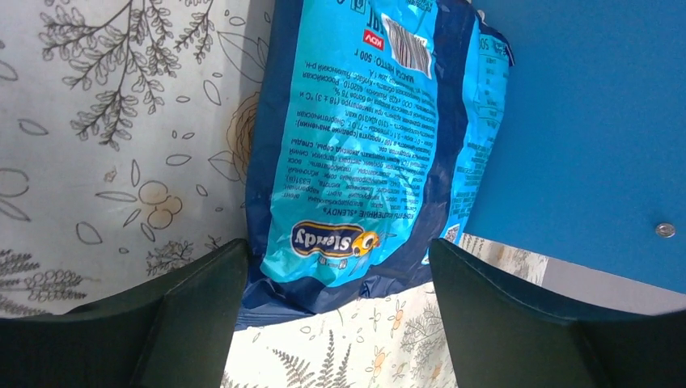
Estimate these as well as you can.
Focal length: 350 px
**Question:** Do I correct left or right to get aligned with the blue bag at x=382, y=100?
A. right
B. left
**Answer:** A.

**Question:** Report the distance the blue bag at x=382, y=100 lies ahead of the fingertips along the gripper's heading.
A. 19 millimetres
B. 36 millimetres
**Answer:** B.

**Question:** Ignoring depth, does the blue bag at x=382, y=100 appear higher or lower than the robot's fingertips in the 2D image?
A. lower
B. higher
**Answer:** B.

